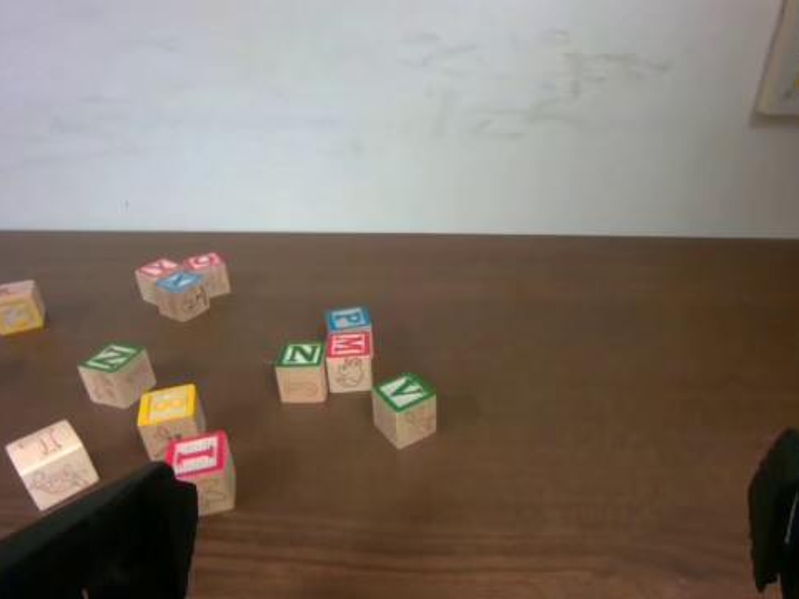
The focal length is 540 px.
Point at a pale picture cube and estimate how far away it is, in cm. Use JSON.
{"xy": [114, 371], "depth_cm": 35.2}
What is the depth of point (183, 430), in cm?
31.8
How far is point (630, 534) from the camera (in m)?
0.284
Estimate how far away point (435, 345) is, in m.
0.435
